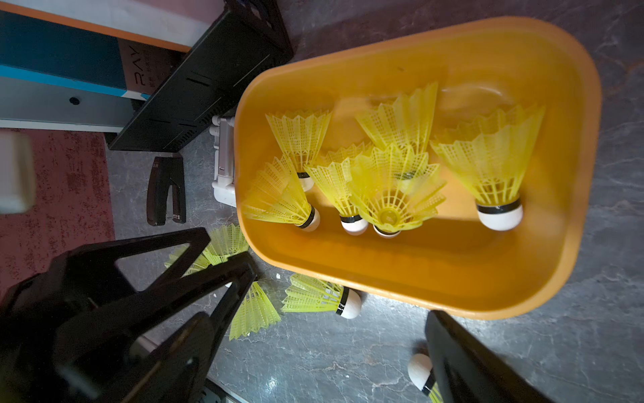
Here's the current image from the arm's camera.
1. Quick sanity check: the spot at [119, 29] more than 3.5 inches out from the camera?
Yes
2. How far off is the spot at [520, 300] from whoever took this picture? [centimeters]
It's about 13.2 centimeters away.
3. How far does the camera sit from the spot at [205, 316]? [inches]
3.7 inches or so.
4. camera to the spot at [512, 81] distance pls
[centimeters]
Its depth is about 15.3 centimeters.
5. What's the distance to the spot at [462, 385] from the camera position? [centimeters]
7.8 centimeters, roughly.
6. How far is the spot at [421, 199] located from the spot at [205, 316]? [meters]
About 0.163 meters.
